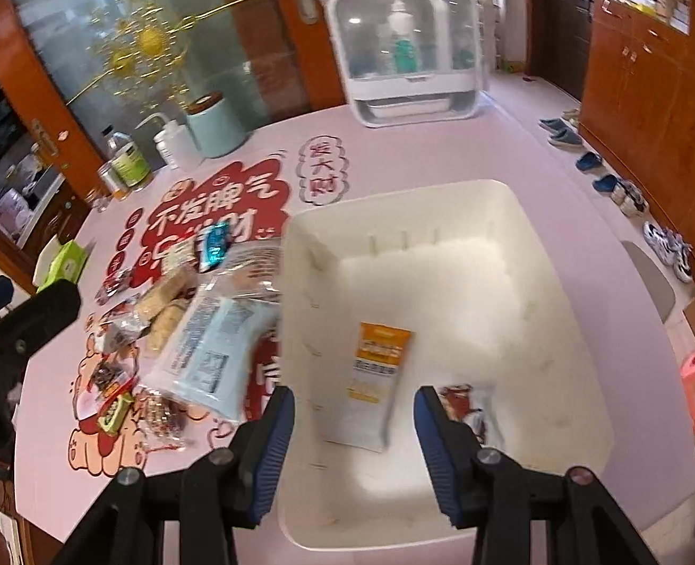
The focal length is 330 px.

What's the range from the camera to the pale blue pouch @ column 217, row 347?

326 mm

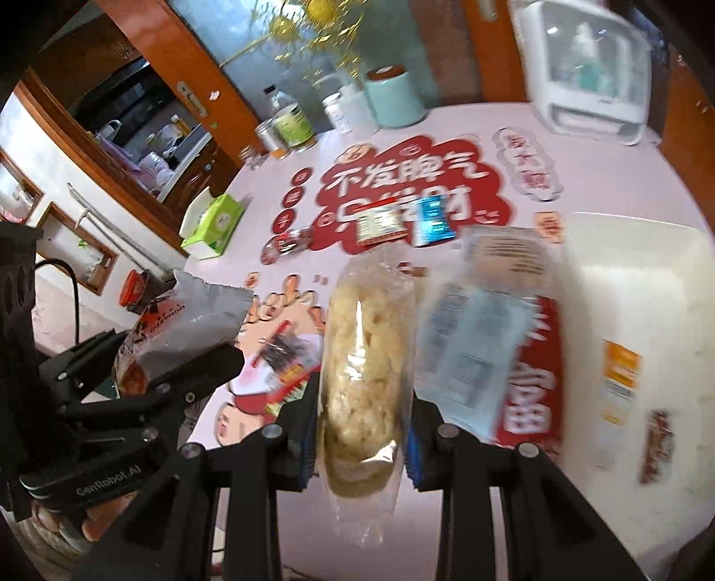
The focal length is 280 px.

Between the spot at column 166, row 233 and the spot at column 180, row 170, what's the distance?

404 mm

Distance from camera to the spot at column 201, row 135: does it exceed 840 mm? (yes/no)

Yes

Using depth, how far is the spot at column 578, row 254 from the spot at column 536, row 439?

204 mm

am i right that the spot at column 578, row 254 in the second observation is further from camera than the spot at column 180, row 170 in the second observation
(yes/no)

No

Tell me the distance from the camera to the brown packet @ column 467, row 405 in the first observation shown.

265 mm

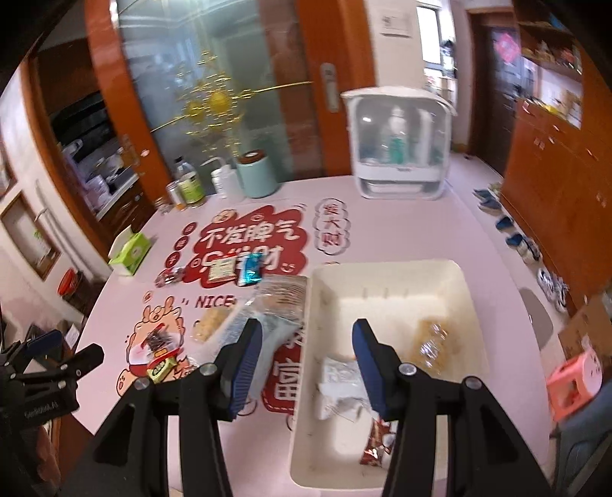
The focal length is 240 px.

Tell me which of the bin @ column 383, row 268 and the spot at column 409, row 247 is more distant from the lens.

The spot at column 409, row 247

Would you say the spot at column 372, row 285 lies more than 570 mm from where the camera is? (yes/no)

No

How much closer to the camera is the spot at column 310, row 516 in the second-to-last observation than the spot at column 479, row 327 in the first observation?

76 mm

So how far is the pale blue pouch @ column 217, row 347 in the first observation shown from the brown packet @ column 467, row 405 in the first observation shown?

261 mm

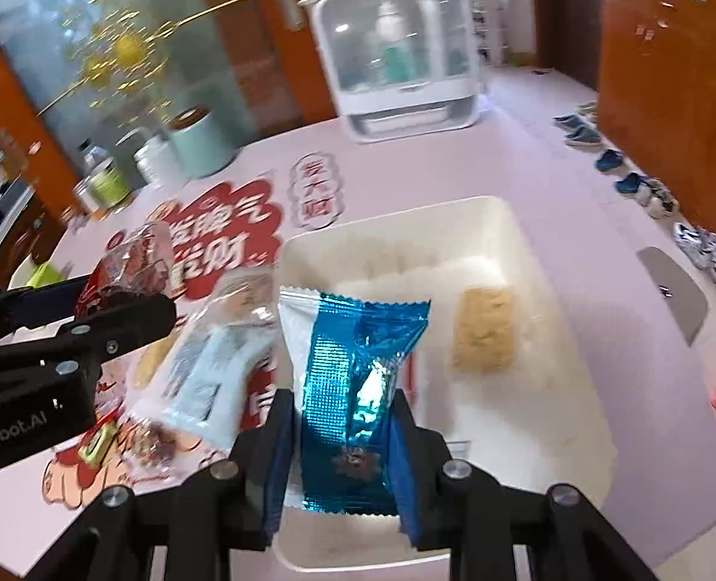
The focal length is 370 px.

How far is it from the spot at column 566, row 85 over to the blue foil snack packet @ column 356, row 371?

3142 mm

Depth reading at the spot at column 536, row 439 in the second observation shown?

200 mm

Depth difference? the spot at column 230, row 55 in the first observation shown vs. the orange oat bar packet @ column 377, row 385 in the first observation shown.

292 mm

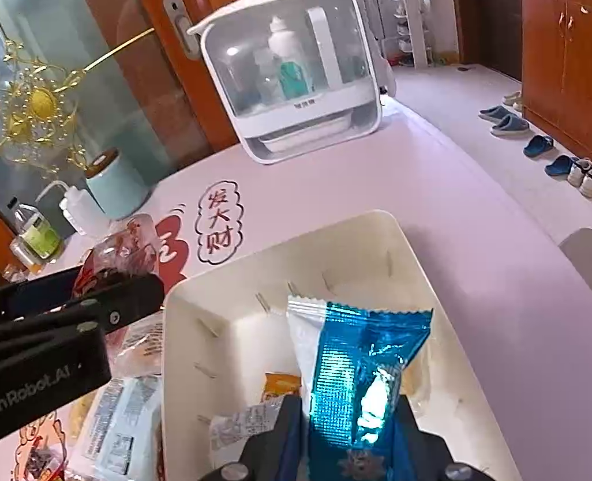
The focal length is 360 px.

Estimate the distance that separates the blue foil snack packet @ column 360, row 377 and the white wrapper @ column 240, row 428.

189 mm

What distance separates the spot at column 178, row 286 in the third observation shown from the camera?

516 mm

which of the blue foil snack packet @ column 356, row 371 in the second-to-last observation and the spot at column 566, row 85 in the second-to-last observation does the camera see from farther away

The spot at column 566, row 85 in the second-to-last observation

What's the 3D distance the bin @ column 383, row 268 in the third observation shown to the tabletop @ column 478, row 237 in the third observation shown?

328 mm

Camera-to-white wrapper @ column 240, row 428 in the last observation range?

245 mm

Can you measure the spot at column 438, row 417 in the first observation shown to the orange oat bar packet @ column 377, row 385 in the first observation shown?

204 mm

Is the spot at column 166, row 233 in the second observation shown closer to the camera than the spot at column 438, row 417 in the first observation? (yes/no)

No

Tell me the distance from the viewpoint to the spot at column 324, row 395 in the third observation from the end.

262 mm

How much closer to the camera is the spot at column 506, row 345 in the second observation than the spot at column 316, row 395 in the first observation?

83 mm

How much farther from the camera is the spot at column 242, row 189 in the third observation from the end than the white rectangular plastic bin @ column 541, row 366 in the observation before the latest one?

404 mm

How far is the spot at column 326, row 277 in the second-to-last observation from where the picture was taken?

430 mm

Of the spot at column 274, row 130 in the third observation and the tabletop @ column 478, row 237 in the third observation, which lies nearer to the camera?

The tabletop @ column 478, row 237 in the third observation

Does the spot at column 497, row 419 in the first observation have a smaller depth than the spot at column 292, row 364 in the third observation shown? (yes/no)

Yes

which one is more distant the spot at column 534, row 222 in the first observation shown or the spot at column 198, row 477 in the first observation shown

The spot at column 534, row 222 in the first observation shown

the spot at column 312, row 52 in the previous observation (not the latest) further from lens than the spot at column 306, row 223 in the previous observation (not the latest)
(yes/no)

Yes

